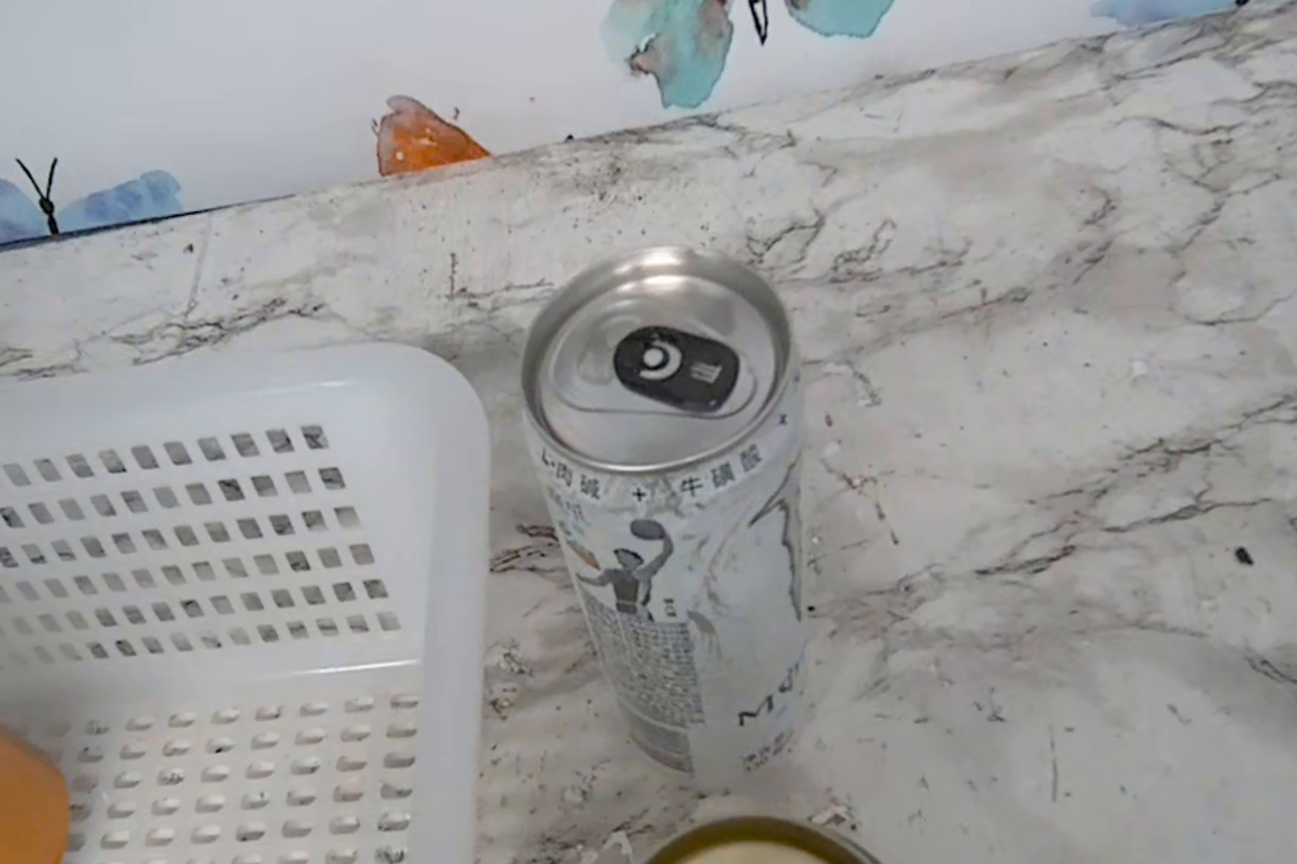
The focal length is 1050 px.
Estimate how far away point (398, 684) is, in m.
0.344
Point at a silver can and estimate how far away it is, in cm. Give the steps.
Position in the image: (662, 385)
Edges: (559, 541), (798, 495)
Apparent span = sqrt((798 - 559)**2 + (541 - 495)**2) = 243 px
True span ~ 4.9 cm
Distance from the camera = focal length * true span / apparent span = 1050 * 4.9 / 243 = 21.2 cm
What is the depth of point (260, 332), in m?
0.447
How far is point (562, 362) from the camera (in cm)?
21.1
